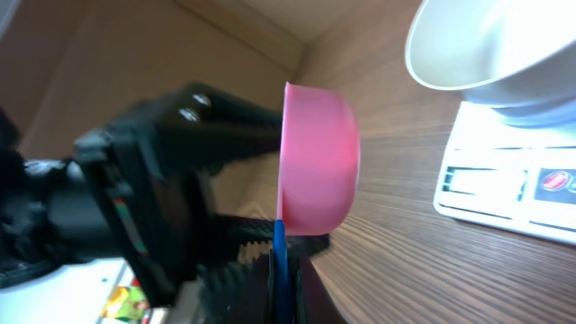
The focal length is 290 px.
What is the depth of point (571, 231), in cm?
17.9
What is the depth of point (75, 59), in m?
0.771
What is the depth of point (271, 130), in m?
0.126
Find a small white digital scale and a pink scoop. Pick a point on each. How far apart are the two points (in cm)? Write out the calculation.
Small white digital scale: at (507, 187), depth ≈ 21.9 cm
Pink scoop: at (320, 138), depth ≈ 11.0 cm
Difference in the image plane ≈ 15.8 cm
Depth difference = 21.9 - 11.0 = 10.9 cm
Total distance = √(difference in the image plane² + depth difference²) = √(15.8² + 10.9²) = 19.2 cm
